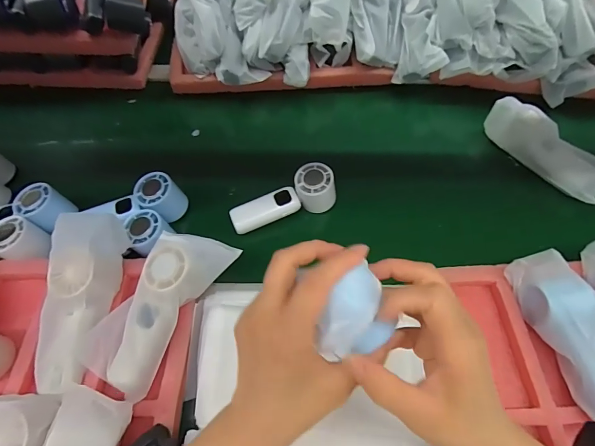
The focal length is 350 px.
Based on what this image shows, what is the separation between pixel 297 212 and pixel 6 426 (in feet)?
1.256

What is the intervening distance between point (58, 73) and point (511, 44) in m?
0.804

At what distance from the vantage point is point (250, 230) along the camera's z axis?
1.638 ft

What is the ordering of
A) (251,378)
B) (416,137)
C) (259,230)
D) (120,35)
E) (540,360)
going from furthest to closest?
(416,137) > (120,35) > (259,230) > (540,360) > (251,378)

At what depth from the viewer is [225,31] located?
0.623 metres

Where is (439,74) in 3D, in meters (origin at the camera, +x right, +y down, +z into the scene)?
(0.256, -0.267, 0.634)

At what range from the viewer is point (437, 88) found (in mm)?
678

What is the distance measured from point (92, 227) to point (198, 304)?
14.5 centimetres

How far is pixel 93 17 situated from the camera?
1.891ft

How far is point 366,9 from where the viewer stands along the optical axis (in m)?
0.623

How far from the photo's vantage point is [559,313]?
37.1 cm

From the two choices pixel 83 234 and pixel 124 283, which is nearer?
pixel 83 234

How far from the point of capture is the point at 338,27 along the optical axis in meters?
0.598

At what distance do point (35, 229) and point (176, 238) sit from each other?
0.743ft

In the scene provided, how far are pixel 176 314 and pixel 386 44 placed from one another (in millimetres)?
571

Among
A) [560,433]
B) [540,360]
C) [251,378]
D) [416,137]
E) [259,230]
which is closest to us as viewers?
[251,378]

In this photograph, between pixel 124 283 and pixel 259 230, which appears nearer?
pixel 124 283

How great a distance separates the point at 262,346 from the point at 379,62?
0.567m

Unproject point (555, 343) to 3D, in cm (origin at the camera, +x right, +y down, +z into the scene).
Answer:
(27.7, 13.0, 37.8)

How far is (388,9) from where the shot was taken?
630 millimetres

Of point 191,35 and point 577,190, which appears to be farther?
point 191,35

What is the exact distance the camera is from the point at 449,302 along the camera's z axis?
20.9cm

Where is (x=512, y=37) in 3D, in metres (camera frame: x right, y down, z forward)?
(0.353, -0.304, 0.578)
